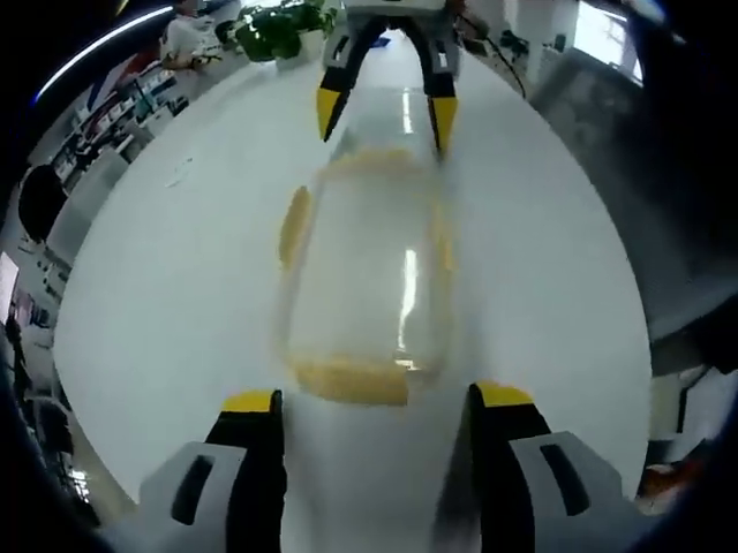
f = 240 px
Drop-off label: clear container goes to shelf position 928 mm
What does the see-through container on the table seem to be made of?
Clear plastic, it seems
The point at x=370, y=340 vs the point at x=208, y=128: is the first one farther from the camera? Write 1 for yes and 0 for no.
0
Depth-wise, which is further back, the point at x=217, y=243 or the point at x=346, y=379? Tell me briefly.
I think the point at x=217, y=243.
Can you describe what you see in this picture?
A fisheye view shows two black-and-grey grippers with yellow tips at opposite ends of a clear container with tan-yellow patches on its edges, on a white table in a cluttered room.
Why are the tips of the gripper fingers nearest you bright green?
They aren't green; the tips of those gripper fingers are yellow.
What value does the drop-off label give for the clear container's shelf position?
928 mm
